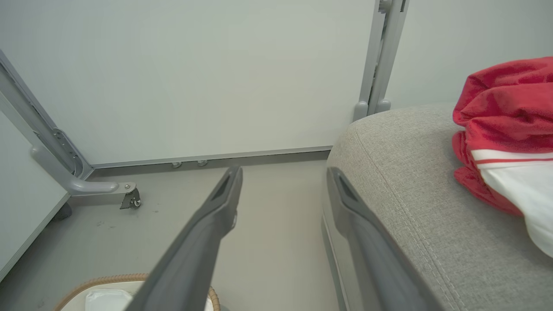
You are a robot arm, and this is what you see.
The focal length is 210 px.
(1) I'm checking: pixel 78,296 further than 20 cm from the camera? Reply YES or NO.
Solution: YES
(2) What's the distance to pixel 328,104 from the camera position? In centimeters, please.
Solution: 64.3 cm
(3) Camera distance of pixel 155,108? In centimeters, please.
Solution: 62.6 cm
(4) Can you measure pixel 126,202 to pixel 351,137? In centimeters, please.
Solution: 67.6 cm
(5) closer to camera: pixel 351,137 or pixel 126,202?
Solution: Pixel 351,137
(6) Estimate the camera's range to pixel 238,247. In centimeters, please.
Solution: 55.7 cm
(7) Range to pixel 285,205? In centimeters, please.
Solution: 65.1 cm
(8) distance from pixel 285,205 to pixel 328,104? In centimeters, please.
Solution: 33.7 cm
